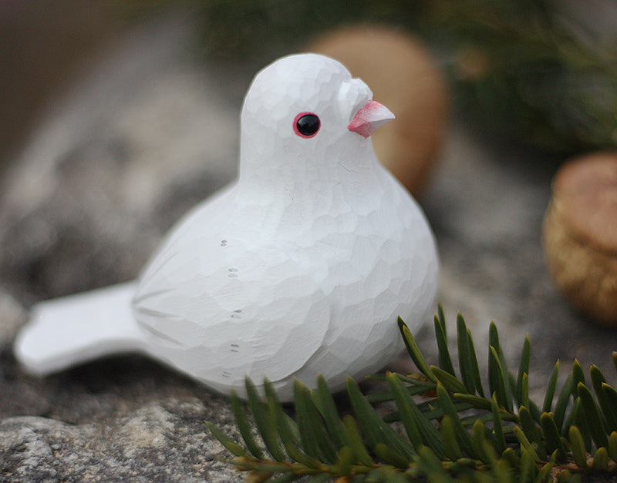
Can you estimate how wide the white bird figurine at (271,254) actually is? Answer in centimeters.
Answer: 4.3 cm
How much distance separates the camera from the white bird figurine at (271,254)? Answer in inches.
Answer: 6.6 in
